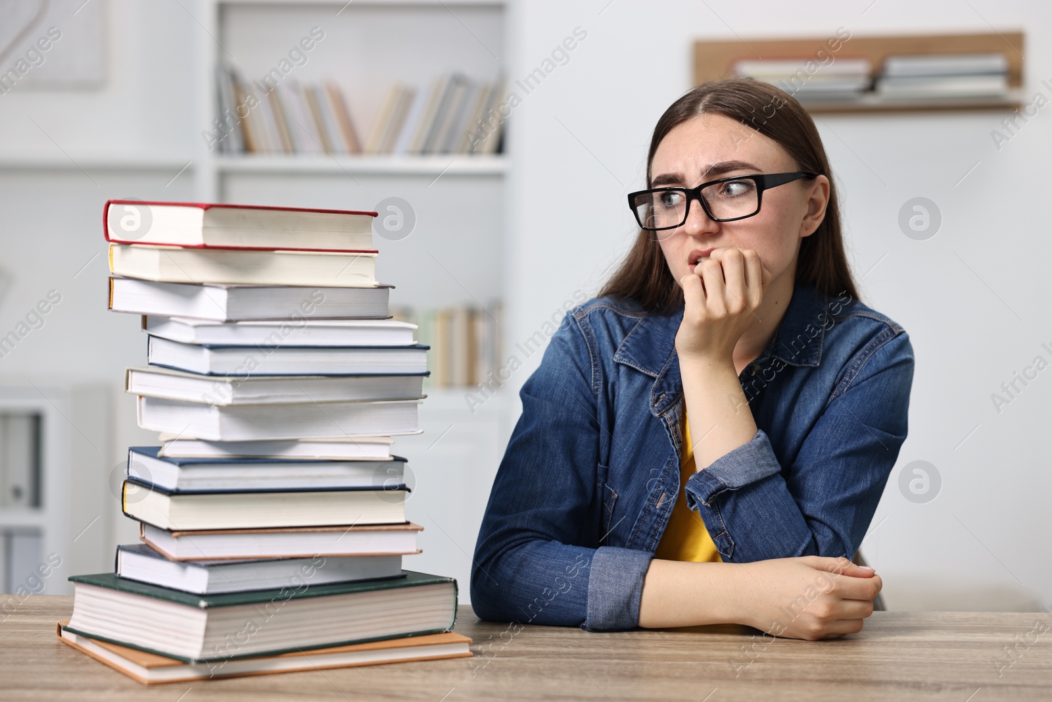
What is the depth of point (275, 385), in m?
0.857
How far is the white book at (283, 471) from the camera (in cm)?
84.9
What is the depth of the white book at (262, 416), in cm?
86.2
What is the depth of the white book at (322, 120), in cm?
318.0
